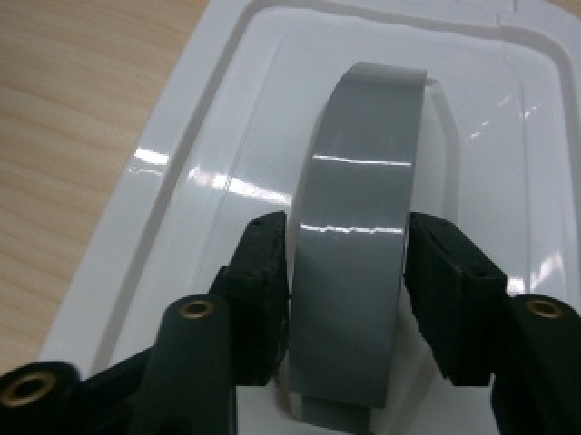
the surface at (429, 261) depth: 8.2 cm.
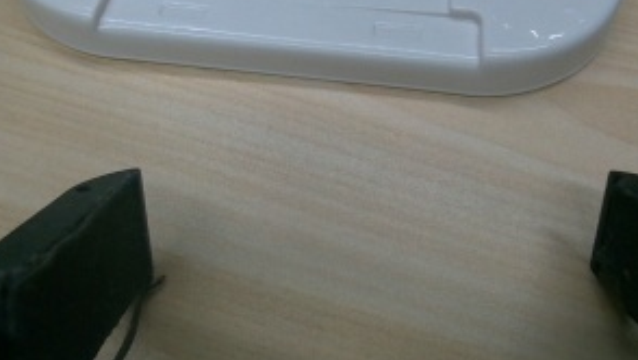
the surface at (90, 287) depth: 6.8 cm.
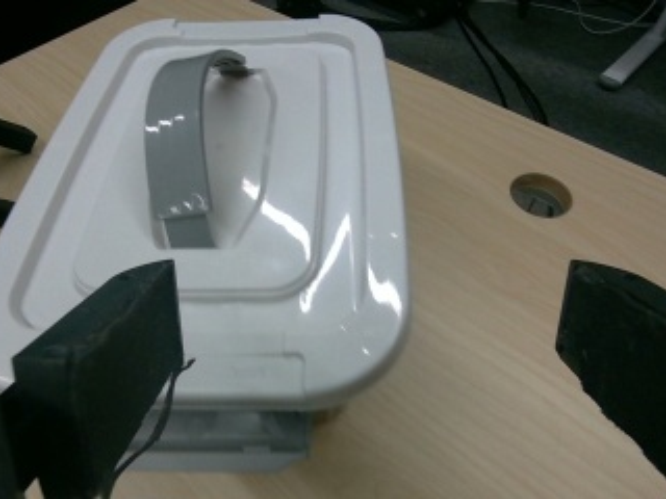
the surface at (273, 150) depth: 21.5 cm.
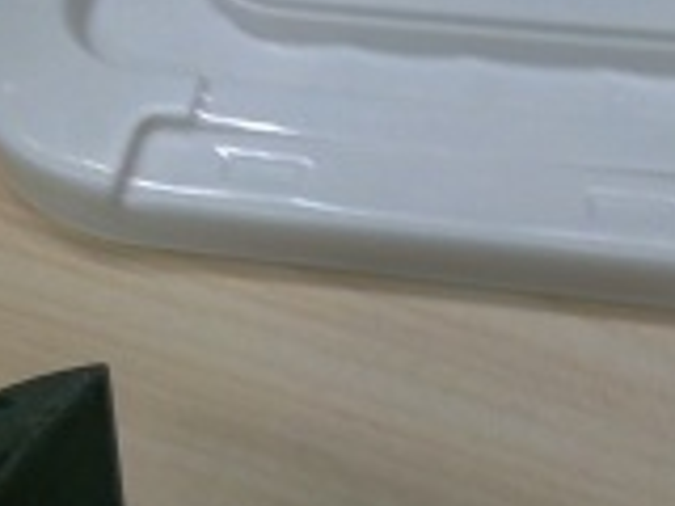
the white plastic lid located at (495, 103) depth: 14.4 cm.
